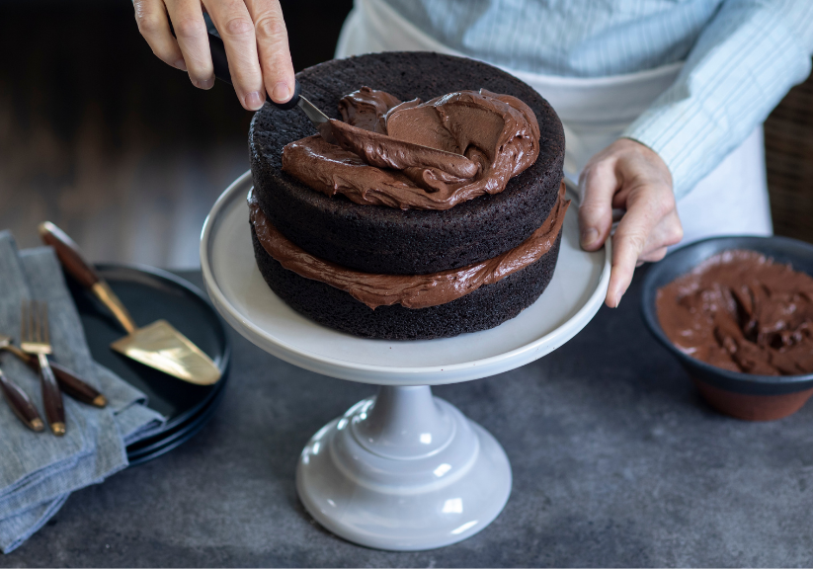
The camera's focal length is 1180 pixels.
[INFO] farthest of the gold cake server and the chocolate cake at (409, 198): The gold cake server.
[INFO] farthest of the white cake stand and the metal offset spatula at (338, 126): The white cake stand.
[INFO] farthest of the black plate at (147, 309) and the surface at (330, 299): The black plate at (147, 309).
[INFO] farthest of the surface at (546, 22) and the surface at (211, 11): The surface at (546, 22).
